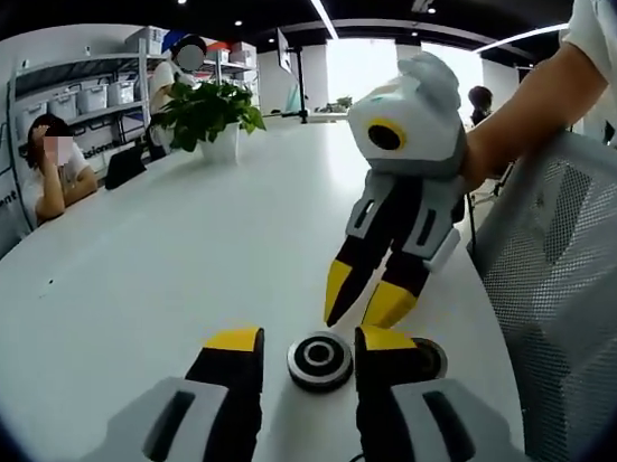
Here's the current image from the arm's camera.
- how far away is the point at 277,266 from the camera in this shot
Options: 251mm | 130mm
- 251mm
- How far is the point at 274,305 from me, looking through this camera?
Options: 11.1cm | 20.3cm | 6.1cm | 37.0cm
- 20.3cm
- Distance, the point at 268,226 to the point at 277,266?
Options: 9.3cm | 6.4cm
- 9.3cm
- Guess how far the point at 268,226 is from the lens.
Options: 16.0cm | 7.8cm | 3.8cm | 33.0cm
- 33.0cm
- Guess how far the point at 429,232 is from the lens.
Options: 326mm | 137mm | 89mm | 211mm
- 137mm
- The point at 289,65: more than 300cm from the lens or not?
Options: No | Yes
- No
